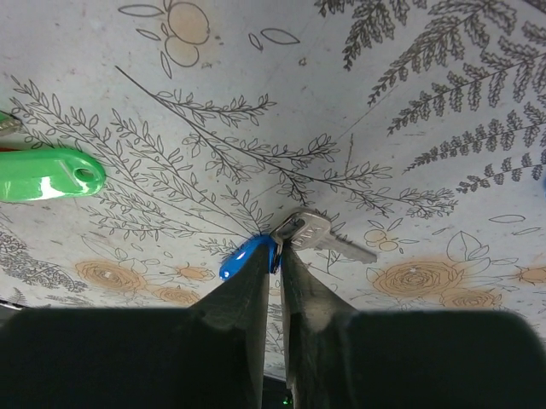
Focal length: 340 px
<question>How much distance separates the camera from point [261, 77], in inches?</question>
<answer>About 3.5 in</answer>
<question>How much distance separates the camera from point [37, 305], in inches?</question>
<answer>About 9.7 in</answer>
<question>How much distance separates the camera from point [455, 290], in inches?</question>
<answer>About 6.9 in</answer>
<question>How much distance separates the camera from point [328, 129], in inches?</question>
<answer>About 4.0 in</answer>
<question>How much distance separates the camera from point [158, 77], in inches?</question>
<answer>About 3.6 in</answer>
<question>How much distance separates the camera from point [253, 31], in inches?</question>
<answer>About 3.1 in</answer>
